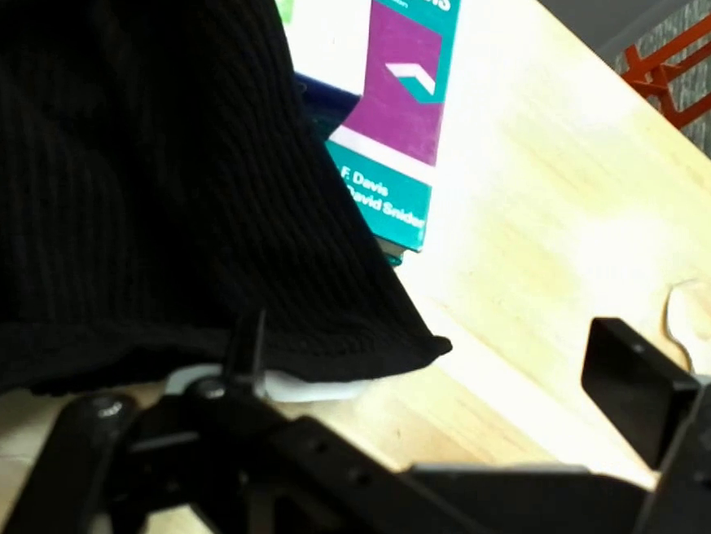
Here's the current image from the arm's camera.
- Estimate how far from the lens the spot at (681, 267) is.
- 15.8 in
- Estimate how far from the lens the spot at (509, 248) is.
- 13.4 in
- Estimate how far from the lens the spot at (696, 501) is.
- 3.2 in
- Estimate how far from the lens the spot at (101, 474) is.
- 3.5 in
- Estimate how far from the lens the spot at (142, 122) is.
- 8.8 in
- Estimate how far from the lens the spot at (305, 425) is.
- 3.8 in
